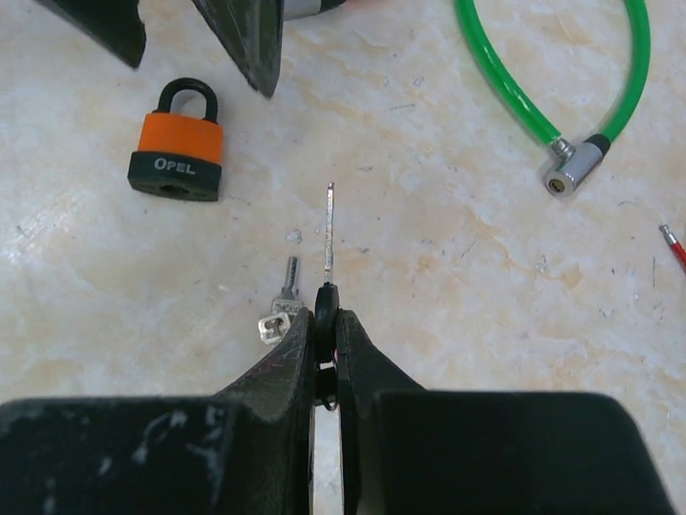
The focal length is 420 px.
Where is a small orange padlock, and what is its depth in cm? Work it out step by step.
Position in the image: (175, 163)
Edge pixels: (142, 133), (222, 143)
Size in the image = sqrt((222 - 142)^2 + (143 - 133)^2) = 81 px
Physical size: about 4.2 cm
Depth = focal length * physical size / size in the image = 420 * 4.2 / 81 = 21.8 cm
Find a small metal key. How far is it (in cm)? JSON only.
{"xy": [272, 326], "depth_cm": 23.4}
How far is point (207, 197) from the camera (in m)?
0.23
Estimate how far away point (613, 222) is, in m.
0.32
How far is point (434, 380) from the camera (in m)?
0.25
